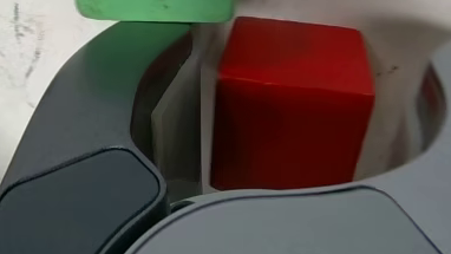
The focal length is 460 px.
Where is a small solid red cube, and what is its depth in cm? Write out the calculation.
Position in the image: (295, 80)
Edge pixels: (215, 102), (370, 111)
Size in the image = sqrt((370 - 215)^2 + (111 - 102)^2) = 155 px
Actual size ≈ 3.7 cm
Distance from the camera = focal length * actual size / size in the image = 460 * 3.7 / 155 = 11.0 cm
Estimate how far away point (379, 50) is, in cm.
14.1
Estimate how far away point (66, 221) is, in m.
0.065
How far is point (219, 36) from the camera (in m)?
0.146
